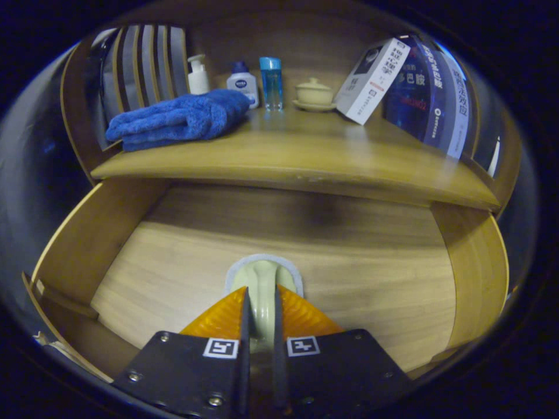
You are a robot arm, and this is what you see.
The depth at the saucer at 313,107 is two hundred ninety-four millimetres.
The saucer at 313,107 lies at a distance from the countertop at 304,154 of about two hundred thirteen millimetres.
From the camera's viewpoint, the farther of the countertop at 304,154 and the surface at 321,318 is the countertop at 304,154.
The estimated depth of the folded blue towel at 176,119 from the camera is one hundred fifty-seven millimetres.
